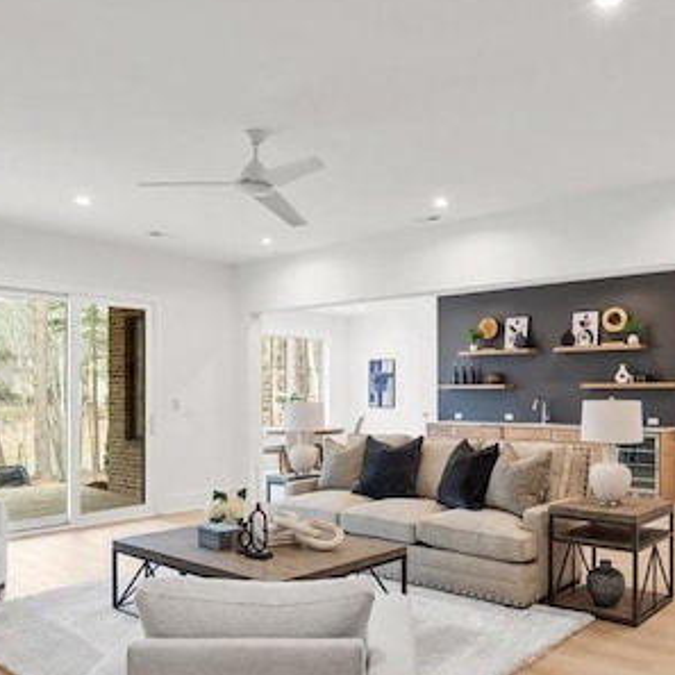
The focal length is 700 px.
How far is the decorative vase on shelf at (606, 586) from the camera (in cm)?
395.9
